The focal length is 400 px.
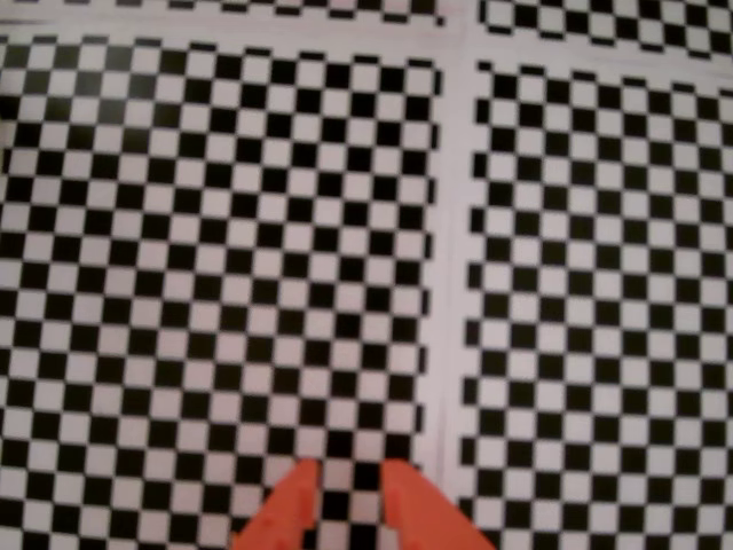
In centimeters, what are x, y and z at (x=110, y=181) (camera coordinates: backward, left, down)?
(-9.5, 6.1, -2.4)

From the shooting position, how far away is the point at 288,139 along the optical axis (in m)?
0.098

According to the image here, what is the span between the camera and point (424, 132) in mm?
99

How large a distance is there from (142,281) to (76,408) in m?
0.033

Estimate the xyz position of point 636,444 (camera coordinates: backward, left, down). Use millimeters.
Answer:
(-95, -65, 39)

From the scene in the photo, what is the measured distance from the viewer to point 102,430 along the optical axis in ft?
0.301

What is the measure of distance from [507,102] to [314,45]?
0.051 m

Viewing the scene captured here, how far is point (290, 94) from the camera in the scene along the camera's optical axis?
99 millimetres

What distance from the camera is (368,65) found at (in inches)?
3.93

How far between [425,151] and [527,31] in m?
0.041

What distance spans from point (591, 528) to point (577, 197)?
8.0 cm

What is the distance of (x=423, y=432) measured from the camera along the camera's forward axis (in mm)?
95

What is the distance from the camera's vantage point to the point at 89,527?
9.1 centimetres

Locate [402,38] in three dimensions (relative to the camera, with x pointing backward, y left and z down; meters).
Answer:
(-0.100, -0.010, -0.061)

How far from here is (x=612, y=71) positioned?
0.102 metres

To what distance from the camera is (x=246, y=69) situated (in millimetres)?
99

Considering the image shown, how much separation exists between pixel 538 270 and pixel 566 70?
0.052 metres

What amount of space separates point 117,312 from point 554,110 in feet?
0.385
